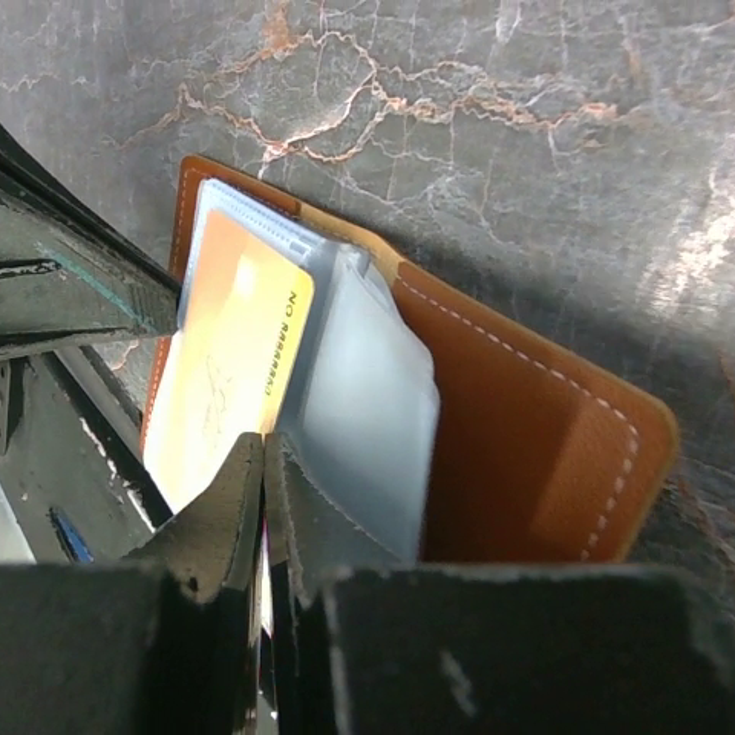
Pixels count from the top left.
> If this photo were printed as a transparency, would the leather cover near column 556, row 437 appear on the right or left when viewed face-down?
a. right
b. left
b.
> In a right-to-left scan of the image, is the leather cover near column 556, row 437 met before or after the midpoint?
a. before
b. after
a.
